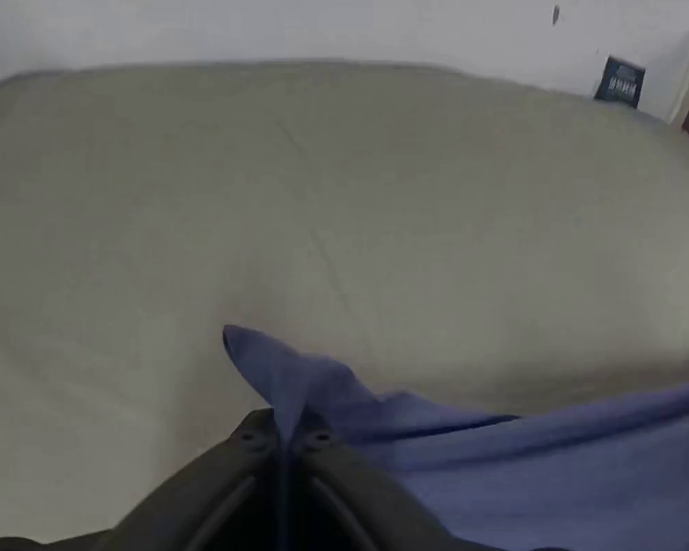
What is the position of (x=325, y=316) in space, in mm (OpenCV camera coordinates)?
(-15, 35, 325)

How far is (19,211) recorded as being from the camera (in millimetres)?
350

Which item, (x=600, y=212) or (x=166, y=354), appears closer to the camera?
(x=166, y=354)

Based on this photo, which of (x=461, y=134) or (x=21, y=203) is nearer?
(x=21, y=203)

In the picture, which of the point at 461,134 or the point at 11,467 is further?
the point at 461,134

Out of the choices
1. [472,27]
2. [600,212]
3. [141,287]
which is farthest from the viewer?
[472,27]

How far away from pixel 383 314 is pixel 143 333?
0.659ft

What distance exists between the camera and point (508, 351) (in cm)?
32.6

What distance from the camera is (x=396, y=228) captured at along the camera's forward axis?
0.41 m

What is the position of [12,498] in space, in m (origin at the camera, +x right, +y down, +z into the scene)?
(-0.227, 0.168, 0.180)

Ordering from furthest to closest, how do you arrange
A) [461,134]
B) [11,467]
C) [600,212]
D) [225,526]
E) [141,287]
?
[461,134], [600,212], [141,287], [11,467], [225,526]

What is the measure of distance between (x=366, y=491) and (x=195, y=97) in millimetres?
654

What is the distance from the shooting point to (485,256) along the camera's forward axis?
398 mm

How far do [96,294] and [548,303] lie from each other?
1.419 ft

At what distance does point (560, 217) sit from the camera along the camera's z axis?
46.9 centimetres

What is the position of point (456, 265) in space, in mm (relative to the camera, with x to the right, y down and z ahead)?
(112, -9, 385)

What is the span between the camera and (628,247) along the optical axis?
45.3 centimetres

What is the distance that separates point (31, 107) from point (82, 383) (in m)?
0.61

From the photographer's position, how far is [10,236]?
32.4 centimetres

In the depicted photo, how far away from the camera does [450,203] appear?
450 millimetres

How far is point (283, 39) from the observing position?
29.02 inches

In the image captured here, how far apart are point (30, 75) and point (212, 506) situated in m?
1.02

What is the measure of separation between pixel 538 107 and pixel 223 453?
34.55 inches
